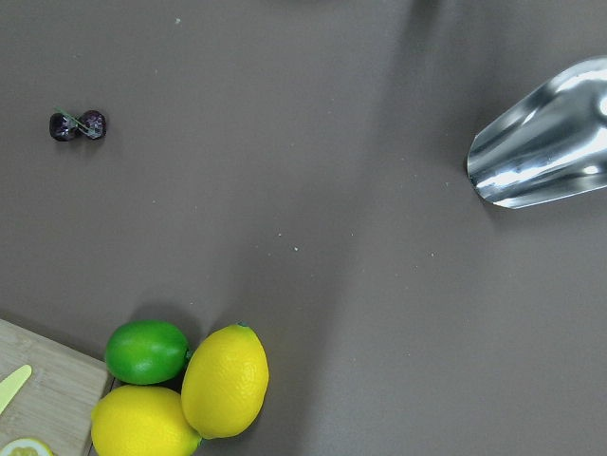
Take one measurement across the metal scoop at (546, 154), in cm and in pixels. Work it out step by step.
Physical size ≈ 8.8 cm
Opposite edges: (531, 93), (557, 198)
Apparent size = sqrt((557 - 531)^2 + (198 - 93)^2) = 108 px
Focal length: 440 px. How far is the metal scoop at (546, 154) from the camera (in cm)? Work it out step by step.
Distance = focal length * physical size / apparent size = 440 * 8.8 / 108 = 35.9 cm
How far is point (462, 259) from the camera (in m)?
0.38
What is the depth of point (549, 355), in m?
0.36
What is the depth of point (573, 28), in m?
0.38
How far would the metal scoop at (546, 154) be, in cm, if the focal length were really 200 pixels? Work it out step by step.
Distance = focal length * physical size / apparent size = 200 * 8.8 / 108 = 16.3 cm
